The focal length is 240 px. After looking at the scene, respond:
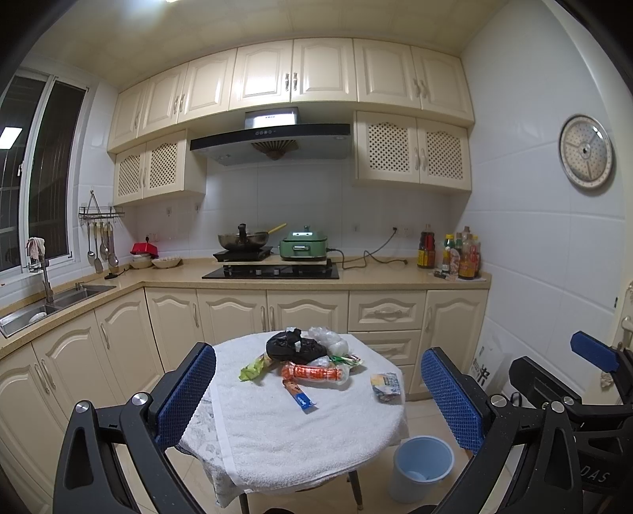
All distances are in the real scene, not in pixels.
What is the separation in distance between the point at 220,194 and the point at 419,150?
133.2cm

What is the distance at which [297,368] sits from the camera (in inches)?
22.11

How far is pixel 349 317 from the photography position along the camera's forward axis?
48.12 inches

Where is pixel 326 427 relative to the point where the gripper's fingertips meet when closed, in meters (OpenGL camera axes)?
(0.020, -0.236, -0.273)

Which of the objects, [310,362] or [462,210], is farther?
[462,210]

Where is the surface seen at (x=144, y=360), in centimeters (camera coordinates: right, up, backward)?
(-107.3, -52.1, -127.1)

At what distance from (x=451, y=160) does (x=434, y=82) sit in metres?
0.49

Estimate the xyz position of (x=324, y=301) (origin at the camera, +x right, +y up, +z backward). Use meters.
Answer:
(0.042, -0.115, -1.209)

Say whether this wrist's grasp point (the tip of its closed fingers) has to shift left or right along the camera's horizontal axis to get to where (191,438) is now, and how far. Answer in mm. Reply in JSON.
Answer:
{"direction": "left", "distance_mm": 221}

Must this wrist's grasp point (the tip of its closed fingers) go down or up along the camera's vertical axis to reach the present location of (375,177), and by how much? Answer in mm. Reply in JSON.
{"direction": "up", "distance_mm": 576}

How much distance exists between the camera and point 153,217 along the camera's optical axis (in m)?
1.67

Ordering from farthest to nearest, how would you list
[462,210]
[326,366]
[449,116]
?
[462,210] → [449,116] → [326,366]

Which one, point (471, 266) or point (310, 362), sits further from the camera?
point (471, 266)

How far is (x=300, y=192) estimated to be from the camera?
5.350 ft

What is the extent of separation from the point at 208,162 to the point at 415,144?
1399 millimetres

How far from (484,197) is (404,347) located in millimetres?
937

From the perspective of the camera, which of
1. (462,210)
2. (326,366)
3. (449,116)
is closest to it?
(326,366)

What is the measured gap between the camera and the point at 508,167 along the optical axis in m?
0.86

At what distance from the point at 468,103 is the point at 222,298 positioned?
178.5cm

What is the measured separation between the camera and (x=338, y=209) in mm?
1643

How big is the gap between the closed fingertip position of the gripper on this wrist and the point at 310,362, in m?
0.51

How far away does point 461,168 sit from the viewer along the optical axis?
1220 millimetres

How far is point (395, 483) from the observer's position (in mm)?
742

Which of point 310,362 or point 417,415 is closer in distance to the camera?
point 310,362

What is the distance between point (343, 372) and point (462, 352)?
106.6 centimetres

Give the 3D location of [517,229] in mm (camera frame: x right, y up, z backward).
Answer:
(922, 217, -877)

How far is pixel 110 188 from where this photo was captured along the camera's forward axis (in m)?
1.30
